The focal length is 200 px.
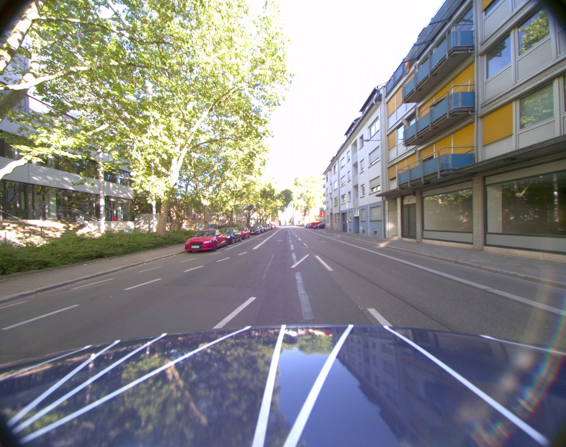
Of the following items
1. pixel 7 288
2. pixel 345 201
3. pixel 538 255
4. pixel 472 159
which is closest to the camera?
pixel 7 288

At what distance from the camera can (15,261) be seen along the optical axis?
6428mm

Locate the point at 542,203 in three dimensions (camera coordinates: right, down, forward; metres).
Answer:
(16.47, -1.41, 12.69)

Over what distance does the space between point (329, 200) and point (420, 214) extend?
28.0m

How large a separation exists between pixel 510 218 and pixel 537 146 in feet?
27.7

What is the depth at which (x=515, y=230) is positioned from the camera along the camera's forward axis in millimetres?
12744

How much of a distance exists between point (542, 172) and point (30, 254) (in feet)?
63.5

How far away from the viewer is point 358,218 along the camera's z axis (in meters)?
26.0

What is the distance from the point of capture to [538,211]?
12694 mm

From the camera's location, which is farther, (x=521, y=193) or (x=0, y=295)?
(x=521, y=193)

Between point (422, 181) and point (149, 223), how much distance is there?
4187 cm

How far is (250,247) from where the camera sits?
48.0 ft

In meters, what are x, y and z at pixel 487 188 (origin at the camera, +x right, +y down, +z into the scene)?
(8.93, -1.65, 8.72)

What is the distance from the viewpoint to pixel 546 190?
41.2ft

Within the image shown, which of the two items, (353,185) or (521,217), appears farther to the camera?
(353,185)

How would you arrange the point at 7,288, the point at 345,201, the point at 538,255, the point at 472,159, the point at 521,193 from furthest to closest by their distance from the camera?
1. the point at 345,201
2. the point at 521,193
3. the point at 472,159
4. the point at 538,255
5. the point at 7,288

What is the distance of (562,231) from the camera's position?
14.6 metres

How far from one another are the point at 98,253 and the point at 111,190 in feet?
67.2

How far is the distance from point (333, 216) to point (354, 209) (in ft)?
37.4

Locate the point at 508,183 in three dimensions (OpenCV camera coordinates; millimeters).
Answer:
(8826, -1639, 7805)

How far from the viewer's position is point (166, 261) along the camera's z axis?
10497mm

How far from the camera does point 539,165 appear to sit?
22.3 feet

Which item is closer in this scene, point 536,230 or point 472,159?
point 472,159
